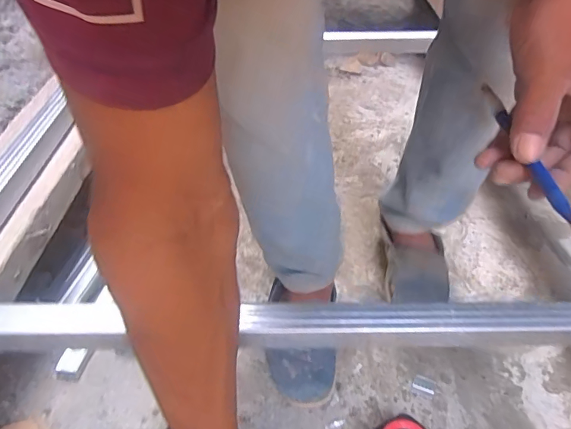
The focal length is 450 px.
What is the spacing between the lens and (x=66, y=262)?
696 mm

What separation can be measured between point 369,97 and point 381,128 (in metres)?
0.170

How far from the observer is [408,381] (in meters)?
0.599

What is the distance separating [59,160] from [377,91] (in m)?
0.914

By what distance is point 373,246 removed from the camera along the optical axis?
79.8 centimetres

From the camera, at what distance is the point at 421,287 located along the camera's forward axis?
0.653 metres

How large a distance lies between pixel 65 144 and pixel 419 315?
52.7 centimetres

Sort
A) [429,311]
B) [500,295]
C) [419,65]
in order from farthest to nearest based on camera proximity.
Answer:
1. [419,65]
2. [500,295]
3. [429,311]

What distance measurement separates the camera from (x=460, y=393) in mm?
585

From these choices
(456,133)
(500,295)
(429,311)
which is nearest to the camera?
(429,311)

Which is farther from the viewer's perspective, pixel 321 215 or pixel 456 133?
pixel 321 215

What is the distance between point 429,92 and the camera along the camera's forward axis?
496 mm

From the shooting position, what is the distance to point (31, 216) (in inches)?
21.65

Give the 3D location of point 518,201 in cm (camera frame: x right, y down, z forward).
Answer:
(48.4, -2.7, 90.6)

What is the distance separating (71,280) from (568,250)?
0.839 metres

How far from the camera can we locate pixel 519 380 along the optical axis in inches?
23.41

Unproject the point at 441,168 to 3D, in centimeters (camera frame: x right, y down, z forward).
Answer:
(18.7, -5.5, 52.6)

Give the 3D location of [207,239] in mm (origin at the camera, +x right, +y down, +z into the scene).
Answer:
(-42, 14, 247)

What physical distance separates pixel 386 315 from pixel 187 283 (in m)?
0.211

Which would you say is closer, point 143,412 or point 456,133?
point 456,133

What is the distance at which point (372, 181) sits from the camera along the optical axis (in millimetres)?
950

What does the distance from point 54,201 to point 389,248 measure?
1.532 feet

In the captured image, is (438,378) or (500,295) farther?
(500,295)
